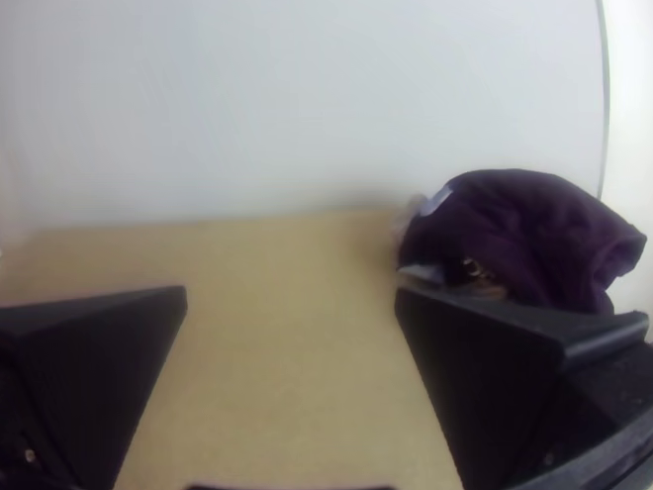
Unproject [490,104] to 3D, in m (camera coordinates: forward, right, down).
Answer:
(0.581, 0.334, -0.269)

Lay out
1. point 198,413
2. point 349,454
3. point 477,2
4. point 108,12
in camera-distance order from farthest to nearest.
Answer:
point 108,12, point 477,2, point 198,413, point 349,454

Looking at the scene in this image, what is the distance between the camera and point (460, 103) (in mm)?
589

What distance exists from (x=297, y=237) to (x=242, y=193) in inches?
10.34

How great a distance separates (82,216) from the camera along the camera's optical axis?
0.85 metres

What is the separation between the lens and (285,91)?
62.1cm

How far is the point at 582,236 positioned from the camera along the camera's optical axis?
9.59 inches

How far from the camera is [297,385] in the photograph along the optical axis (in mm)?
294

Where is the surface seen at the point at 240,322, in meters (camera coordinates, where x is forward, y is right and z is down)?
(0.381, -0.098, 0.091)

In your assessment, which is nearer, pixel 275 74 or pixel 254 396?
pixel 254 396

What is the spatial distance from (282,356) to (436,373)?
0.27 meters

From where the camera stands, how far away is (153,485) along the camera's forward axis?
197 millimetres

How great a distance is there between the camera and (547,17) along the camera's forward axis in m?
0.46

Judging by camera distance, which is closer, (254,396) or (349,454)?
(349,454)

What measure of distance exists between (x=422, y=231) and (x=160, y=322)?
1.045 feet

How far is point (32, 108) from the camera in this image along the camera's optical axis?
69.5cm

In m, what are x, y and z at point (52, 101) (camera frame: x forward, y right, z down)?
(0.678, -0.787, -0.398)

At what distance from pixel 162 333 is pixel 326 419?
215 millimetres

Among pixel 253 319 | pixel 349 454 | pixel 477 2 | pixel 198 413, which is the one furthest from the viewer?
pixel 477 2

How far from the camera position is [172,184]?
29.75 inches

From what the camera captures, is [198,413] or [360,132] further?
[360,132]

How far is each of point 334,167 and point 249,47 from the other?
306mm

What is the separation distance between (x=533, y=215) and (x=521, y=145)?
41.5 cm
